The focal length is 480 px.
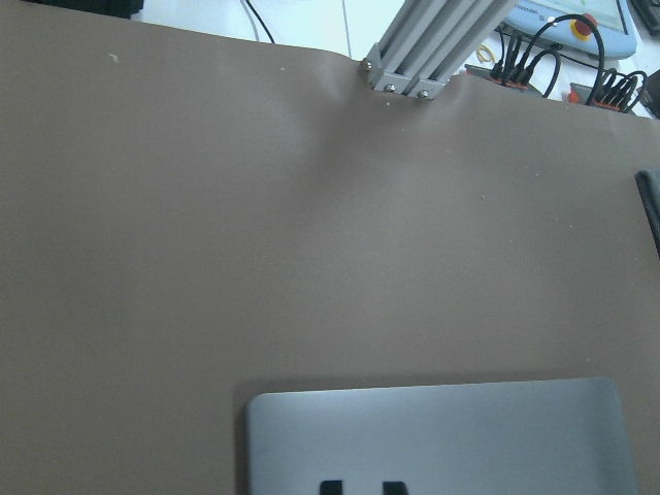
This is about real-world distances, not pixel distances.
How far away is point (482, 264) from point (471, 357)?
0.079 meters

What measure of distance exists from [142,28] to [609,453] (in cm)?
48.7

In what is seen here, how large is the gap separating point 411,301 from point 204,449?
0.178 metres

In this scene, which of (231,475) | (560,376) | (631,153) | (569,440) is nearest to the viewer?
(231,475)

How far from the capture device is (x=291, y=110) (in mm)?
378

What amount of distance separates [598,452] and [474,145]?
10.79 inches

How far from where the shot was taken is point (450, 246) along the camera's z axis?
39.5 cm

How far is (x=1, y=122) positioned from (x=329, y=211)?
0.221 m

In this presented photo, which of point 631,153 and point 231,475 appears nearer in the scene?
point 231,475

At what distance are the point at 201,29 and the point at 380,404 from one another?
40.3cm

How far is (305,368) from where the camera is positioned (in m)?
0.320

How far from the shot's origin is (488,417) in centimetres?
34.9

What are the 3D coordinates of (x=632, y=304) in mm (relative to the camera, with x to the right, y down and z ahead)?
(286, 51, 452)

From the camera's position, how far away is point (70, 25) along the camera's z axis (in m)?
0.334

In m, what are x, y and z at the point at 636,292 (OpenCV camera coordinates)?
(0.294, 0.040, 0.459)

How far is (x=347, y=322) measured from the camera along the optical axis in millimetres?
341

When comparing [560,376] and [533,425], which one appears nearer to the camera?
[533,425]

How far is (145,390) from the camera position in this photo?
28.2 centimetres

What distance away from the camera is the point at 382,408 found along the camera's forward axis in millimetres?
322

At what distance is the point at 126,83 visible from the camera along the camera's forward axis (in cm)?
33.6

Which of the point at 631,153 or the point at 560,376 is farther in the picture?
the point at 631,153

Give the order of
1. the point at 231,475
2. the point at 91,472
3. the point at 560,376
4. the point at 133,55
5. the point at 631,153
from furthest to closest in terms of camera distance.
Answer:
1. the point at 631,153
2. the point at 560,376
3. the point at 133,55
4. the point at 231,475
5. the point at 91,472

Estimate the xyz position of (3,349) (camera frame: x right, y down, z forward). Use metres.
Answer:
(-0.180, 0.055, 0.263)
